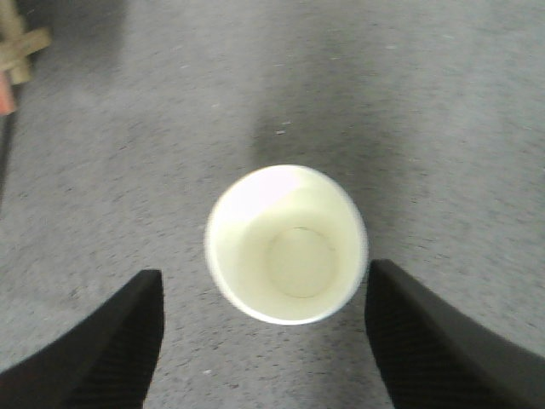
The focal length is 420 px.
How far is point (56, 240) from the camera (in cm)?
39.7
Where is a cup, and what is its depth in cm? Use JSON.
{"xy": [286, 251], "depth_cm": 36.1}
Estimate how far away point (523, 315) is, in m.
0.32
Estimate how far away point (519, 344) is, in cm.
31.5
